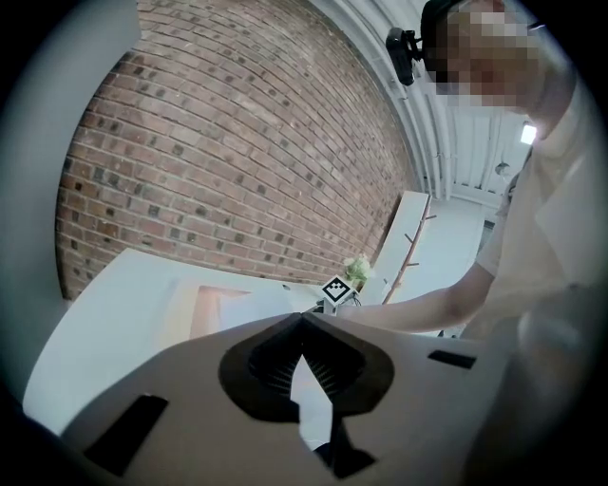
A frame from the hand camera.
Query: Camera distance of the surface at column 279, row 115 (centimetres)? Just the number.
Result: 50
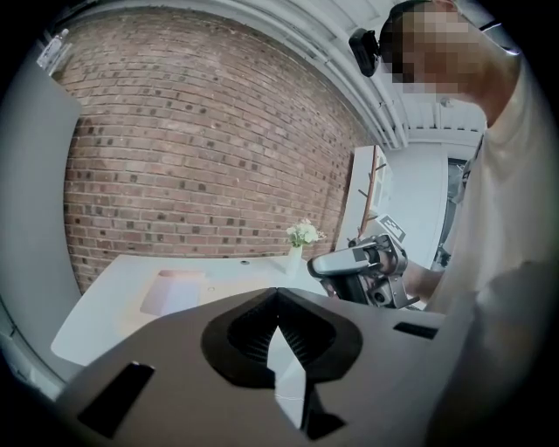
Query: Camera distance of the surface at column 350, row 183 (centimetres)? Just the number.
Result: 127
